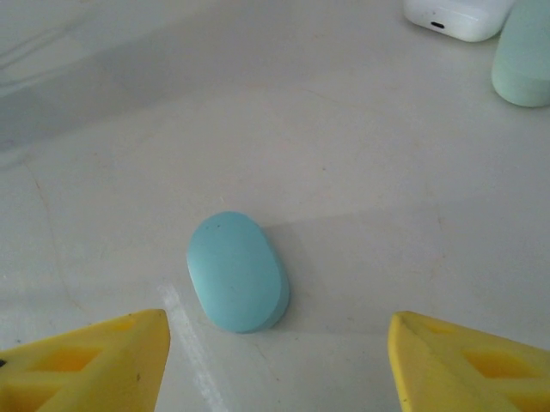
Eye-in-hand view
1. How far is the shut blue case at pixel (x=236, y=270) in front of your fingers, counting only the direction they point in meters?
0.055
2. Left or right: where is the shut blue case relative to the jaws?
left
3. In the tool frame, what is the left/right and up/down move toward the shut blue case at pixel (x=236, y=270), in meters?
0.019 left; 0.023 down
